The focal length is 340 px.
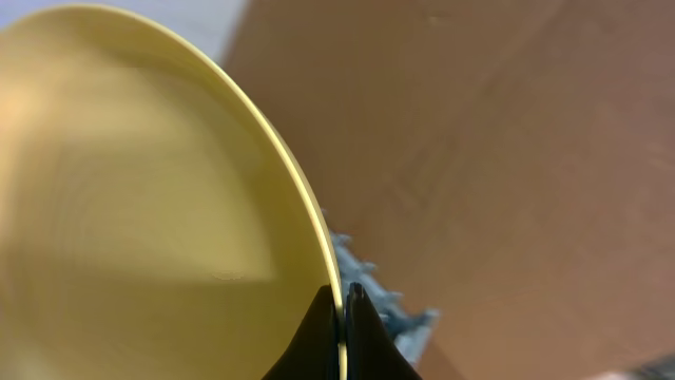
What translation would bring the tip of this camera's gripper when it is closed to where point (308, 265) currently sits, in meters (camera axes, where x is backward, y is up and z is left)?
(-0.010, 0.011, 0.008)

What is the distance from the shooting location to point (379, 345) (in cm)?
6.2

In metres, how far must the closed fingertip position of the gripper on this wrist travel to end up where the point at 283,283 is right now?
0.02

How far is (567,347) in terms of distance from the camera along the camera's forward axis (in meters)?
0.49

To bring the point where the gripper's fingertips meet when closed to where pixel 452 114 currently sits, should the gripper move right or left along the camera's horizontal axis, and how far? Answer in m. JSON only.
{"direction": "right", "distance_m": 0.165}

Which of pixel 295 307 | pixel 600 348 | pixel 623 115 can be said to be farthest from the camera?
pixel 600 348

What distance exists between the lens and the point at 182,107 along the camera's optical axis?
0.11m

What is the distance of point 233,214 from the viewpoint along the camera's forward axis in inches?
4.44

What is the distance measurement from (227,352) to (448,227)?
45.1 cm

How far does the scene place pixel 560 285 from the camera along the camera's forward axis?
1.530ft

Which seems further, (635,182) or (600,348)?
(600,348)

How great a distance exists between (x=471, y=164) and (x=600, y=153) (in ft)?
0.48

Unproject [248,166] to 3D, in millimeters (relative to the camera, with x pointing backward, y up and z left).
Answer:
(-105, 7, 26)

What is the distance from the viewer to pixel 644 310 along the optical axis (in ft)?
1.41

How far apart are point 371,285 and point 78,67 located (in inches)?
19.58

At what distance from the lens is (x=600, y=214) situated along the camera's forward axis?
423mm

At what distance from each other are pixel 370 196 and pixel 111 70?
0.48m

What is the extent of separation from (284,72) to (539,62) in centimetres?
38.5

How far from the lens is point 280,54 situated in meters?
0.59

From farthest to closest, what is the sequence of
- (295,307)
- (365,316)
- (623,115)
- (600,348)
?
(600,348) → (623,115) → (295,307) → (365,316)

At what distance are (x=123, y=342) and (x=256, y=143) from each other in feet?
0.32

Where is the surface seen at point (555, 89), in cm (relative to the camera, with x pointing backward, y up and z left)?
(-41.1, 12.0, -26.8)

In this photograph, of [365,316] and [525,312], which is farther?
[525,312]

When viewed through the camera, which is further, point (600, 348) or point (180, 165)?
point (600, 348)

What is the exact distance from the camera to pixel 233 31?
24.61 inches

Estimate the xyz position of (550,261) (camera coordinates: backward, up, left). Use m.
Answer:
(-0.464, -0.100, -0.295)

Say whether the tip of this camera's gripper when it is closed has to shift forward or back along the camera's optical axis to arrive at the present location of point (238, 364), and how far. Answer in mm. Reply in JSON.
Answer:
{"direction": "forward", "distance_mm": 25}
